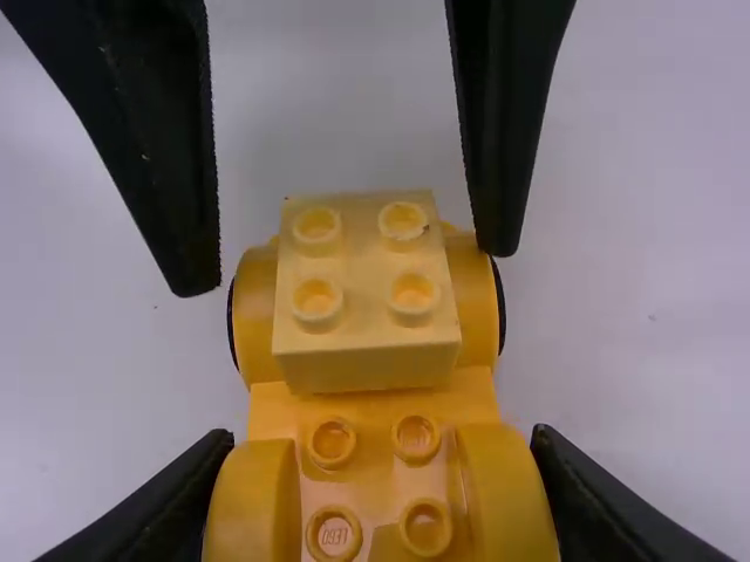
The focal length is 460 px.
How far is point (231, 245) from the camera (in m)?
0.145
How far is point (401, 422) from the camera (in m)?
0.086
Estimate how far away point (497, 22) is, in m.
0.067
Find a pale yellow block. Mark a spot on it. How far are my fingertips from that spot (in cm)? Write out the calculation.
Where the fingertips would meet: pixel (379, 454), depth ≈ 9.5 cm
Pale yellow block: pixel (366, 274), depth ≈ 8.5 cm
Forward = object depth − fingertip depth = 8.5 − 9.5 = -1.0 cm
Right of the fingertips ≈ -0.3 cm
Down from the fingertips ≈ -3.7 cm
Total distance = √(forward² + right² + down²) = √((-1.0)² + (-0.3)² + (-3.7)²) = 3.8 cm
